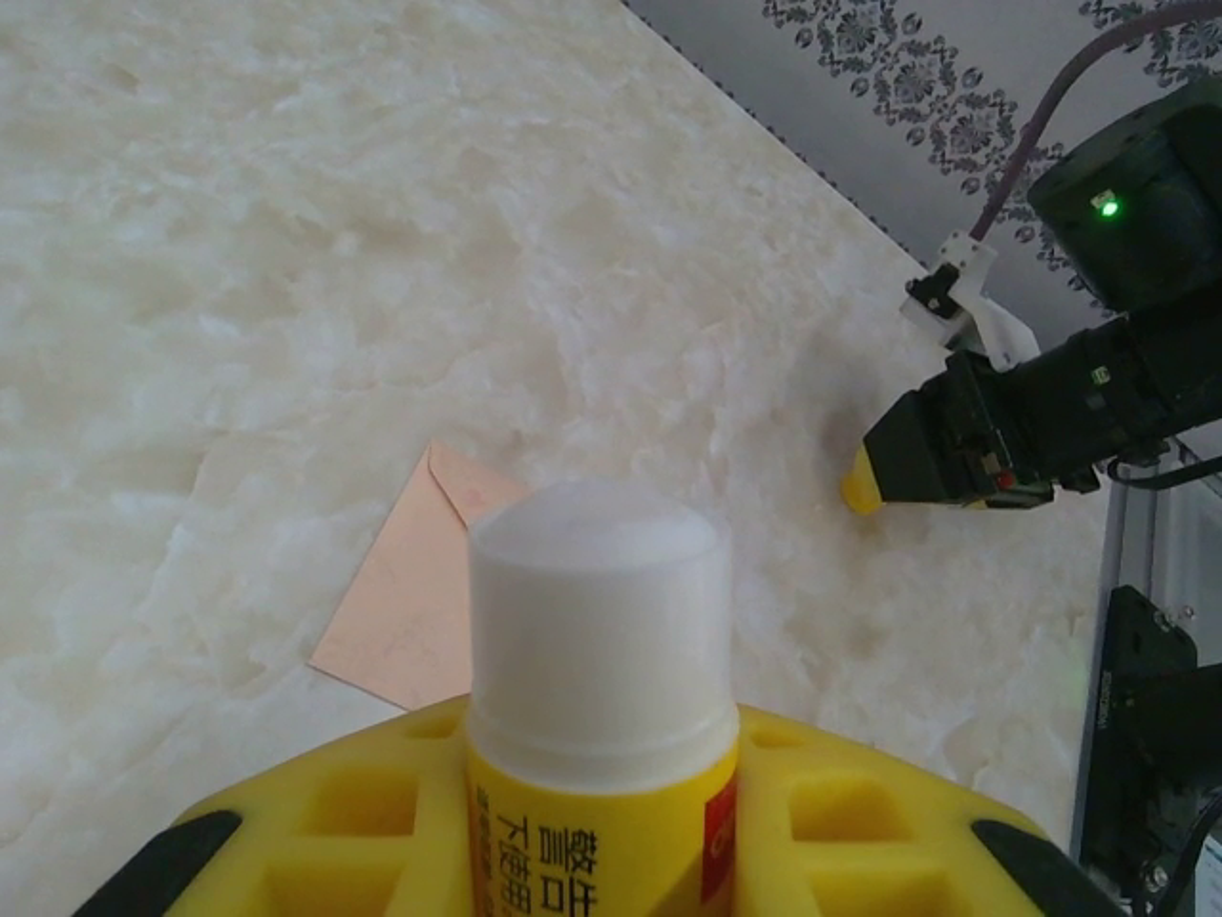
<question>Moving the glue stick at x=600, y=715 toward the envelope at x=396, y=640: is that a move to the left or to the right in this view?</question>
<answer>Left</answer>
<question>in the frame, does the white cap at x=600, y=577 sit left or right of the envelope at x=396, y=640?</question>
<answer>Right</answer>
<question>So to get the white cap at x=600, y=577 to the envelope at x=396, y=640, are we moving it closer to the camera or farther from the camera?</question>
<answer>Farther</answer>
<question>Is the white cap at x=600, y=577 over 10 mm wide? (Y/N)</question>
<answer>Y</answer>
<question>The envelope at x=396, y=640 doesn't move, so does the glue stick at x=600, y=715 have to travel farther from the camera or closer to the camera to get to it?</question>
<answer>Farther</answer>
